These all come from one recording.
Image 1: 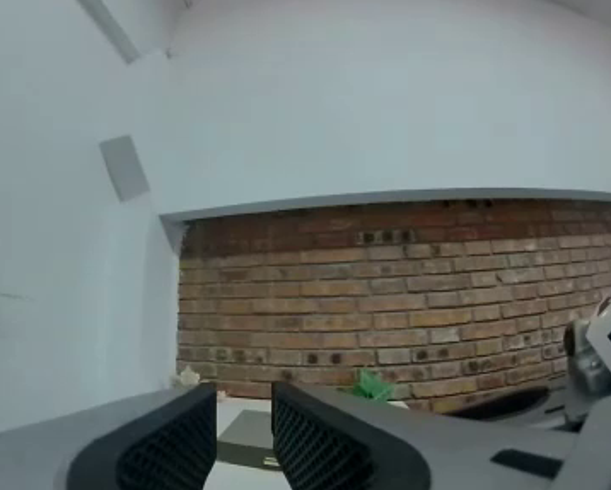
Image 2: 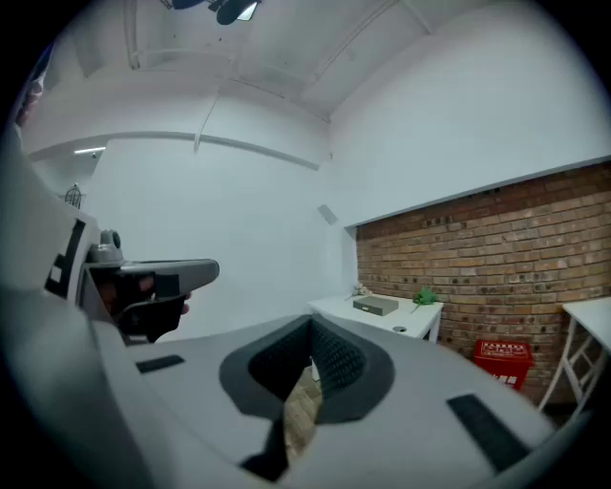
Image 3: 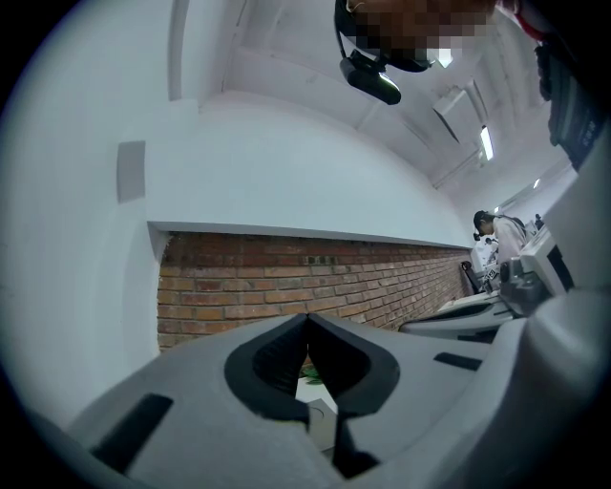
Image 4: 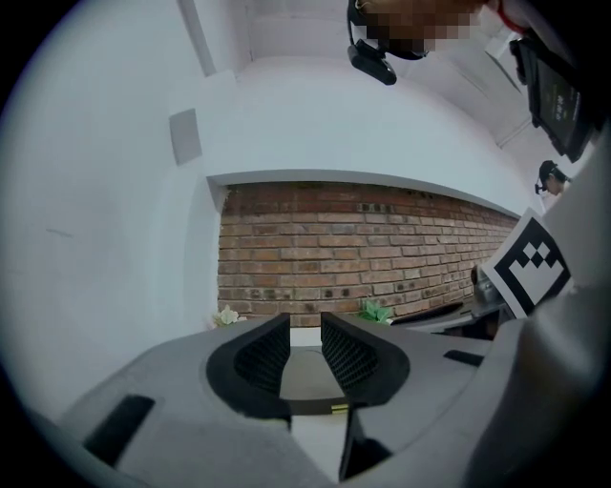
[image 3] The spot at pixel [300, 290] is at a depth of 677 mm.
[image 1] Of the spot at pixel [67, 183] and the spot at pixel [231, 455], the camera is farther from the spot at pixel [67, 183].
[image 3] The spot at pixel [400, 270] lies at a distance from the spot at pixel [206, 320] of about 1280 mm.
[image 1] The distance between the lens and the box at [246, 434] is 431 mm.
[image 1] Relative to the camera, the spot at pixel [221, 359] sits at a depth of 824 mm.
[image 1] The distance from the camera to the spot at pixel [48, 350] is 424 mm.
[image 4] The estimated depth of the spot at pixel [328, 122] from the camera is 569 mm.
